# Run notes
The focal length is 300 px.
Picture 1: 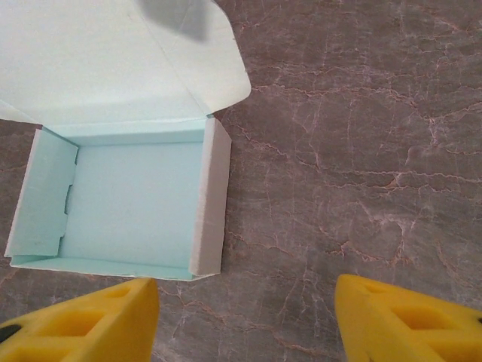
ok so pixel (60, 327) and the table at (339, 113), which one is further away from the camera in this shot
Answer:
table at (339, 113)
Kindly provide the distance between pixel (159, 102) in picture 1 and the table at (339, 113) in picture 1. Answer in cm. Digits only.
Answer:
12.6
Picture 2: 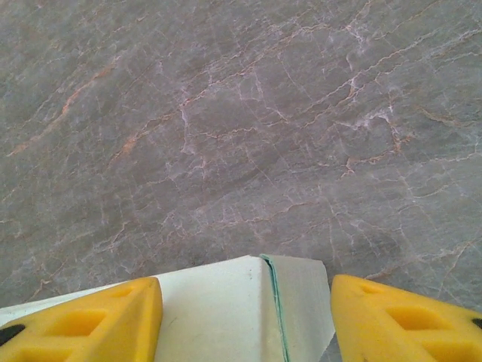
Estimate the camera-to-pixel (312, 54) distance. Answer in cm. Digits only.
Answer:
21.9
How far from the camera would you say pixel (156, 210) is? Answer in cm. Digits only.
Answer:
24.1
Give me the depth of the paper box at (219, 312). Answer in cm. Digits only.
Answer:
8.9
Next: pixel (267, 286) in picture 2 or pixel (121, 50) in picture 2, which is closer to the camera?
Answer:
pixel (267, 286) in picture 2
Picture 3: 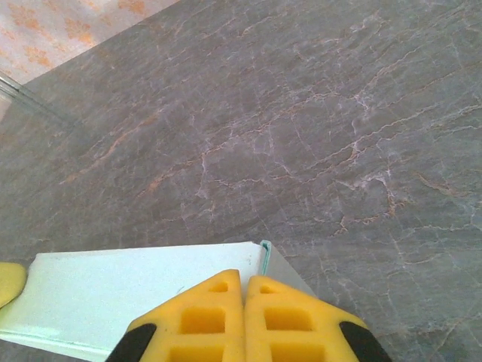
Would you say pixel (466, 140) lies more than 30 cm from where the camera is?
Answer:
Nope.
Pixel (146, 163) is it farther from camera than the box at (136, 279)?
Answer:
Yep.
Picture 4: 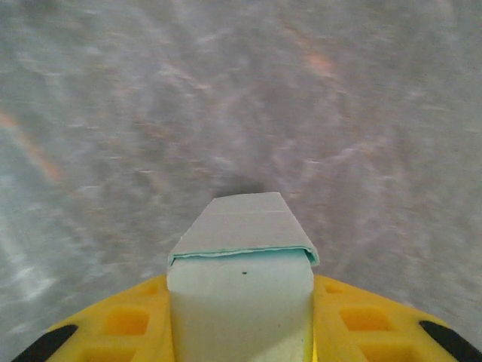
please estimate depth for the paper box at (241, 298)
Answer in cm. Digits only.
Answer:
7.8
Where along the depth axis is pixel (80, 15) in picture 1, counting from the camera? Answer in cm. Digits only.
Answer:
12.6
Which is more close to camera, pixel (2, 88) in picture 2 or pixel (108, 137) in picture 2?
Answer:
pixel (108, 137) in picture 2
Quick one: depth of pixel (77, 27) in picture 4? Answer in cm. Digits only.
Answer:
14.9
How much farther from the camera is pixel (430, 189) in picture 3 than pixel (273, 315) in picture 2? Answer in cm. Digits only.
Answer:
8.8
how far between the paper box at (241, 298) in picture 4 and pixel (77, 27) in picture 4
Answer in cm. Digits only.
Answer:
15.5
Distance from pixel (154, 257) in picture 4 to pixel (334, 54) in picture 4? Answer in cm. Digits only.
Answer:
17.1
